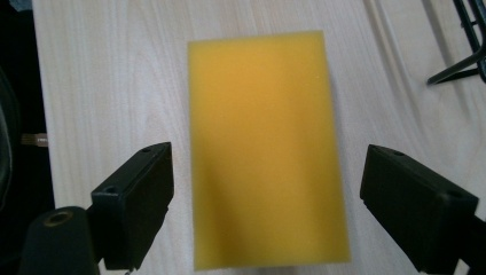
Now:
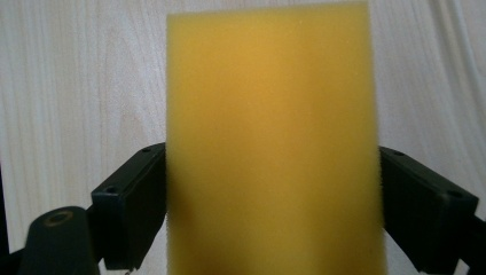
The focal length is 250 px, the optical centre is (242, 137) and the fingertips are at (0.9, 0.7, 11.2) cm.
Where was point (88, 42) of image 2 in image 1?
[120, 62]
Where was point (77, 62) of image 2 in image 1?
[111, 77]
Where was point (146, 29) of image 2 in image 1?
[164, 52]
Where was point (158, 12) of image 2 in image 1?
[174, 39]
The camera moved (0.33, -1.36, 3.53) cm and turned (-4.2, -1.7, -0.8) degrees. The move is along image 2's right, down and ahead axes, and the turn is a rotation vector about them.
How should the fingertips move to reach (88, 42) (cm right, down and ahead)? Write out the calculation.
In image 1: (120, 62)
Lens distortion: small
With the camera's turn undone = (120, 62) rotated by (4.2, 1.7, 0.8) degrees = (127, 41)
Shift in x = 127 - 88 = 39 px
Pixels from centre = 127 - 242 = -115 px
Depth = (focal length * move right - pixels from centre * move ahead) / shift = (250 * 0.33 - (-115) * 3.53) / 39 = (82.5 - (-405.95)) / 39 = 488.45 / 39 = 12.5 cm
Right of the camera = (x - centre x) * depth / focal length = (88 - 242) * 12.5 / 250 = -7.7 cm
Down from the camera = (y - centre y) * depth / focal length = (42 - 137) * 12.5 / 250 = -4.8 cm
From the fingertips = (right, down, depth) - fingertips = (-7.7, -4.8, 12.5) - (0.9, 0.7, 11.2) = (-8.6, -5.5, 1.3) cm
Would closing now pinch that exact spot? no
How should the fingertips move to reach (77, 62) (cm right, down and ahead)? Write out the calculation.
In image 1: (111, 77)
Lens distortion: small
With the camera's turn undone = (111, 77) rotated by (4.2, 1.7, 0.8) degrees = (119, 57)
Shift in x = 119 - 77 = 42 px
Pixels from centre = 119 - 242 = -123 px
Depth = (focal length * move right - pixels from centre * move ahead) / shift = (250 * 0.33 - (-123) * 3.53) / 42 = (82.5 - (-434.19)) / 42 = 516.69 / 42 = 12.3 cm
Right of the camera = (x - centre x) * depth / focal length = (77 - 242) * 12.3 / 250 = -8.1 cm
Down from the camera = (y - centre y) * depth / focal length = (62 - 137) * 12.3 / 250 = -3.7 cm
From the fingertips = (right, down, depth) - fingertips = (-8.1, -3.7, 12.3) - (0.9, 0.7, 11.2) = (-9.0, -4.4, 1.1) cm
Would closing now pinch that exact spot? no
